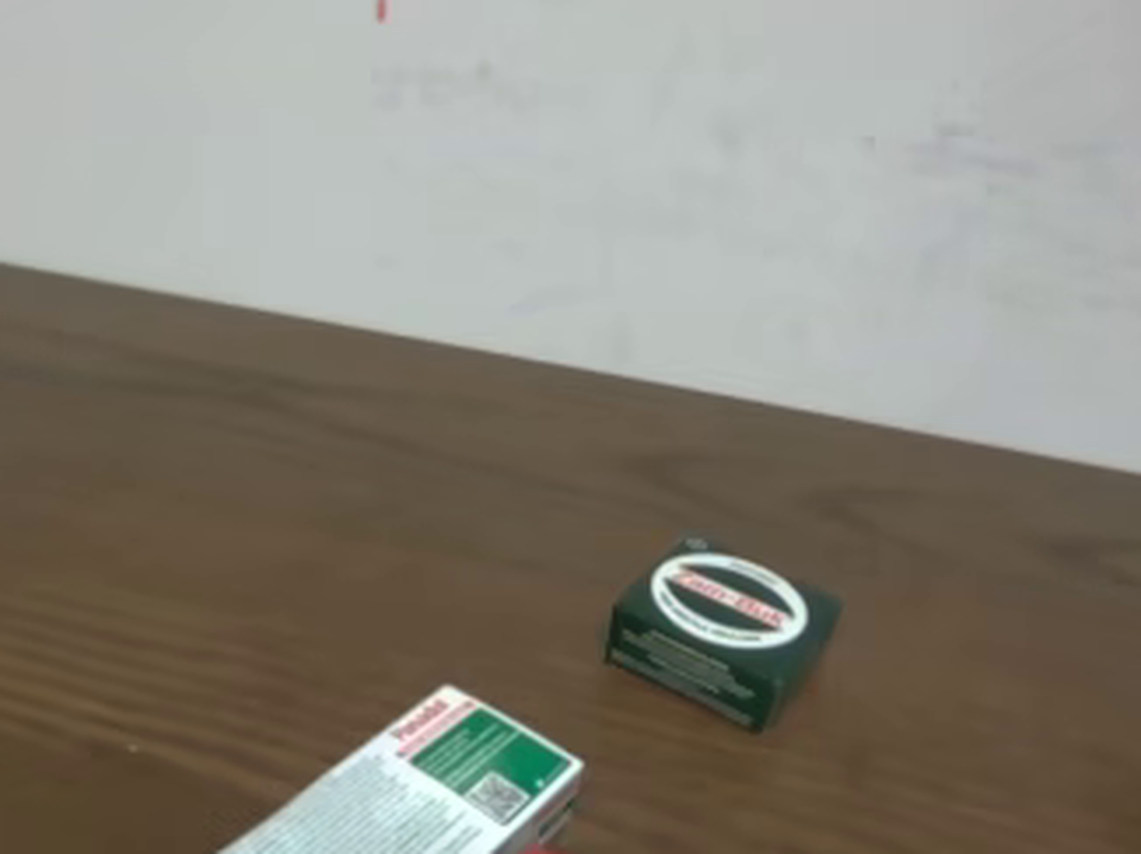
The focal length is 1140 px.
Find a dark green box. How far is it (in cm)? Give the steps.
Position in the image: (722, 628)
Opposite edges: (632, 585), (805, 670)
Span in pixels = √((805 − 632)² + (670 − 585)²) = 193 px
Physical span ≈ 6.6 cm
Distance from the camera = focal length × physical span / span in pixels = 1140 × 6.6 / 193 = 39.0 cm
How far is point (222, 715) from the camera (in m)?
0.360
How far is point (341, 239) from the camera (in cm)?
61.0
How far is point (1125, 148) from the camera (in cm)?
51.6
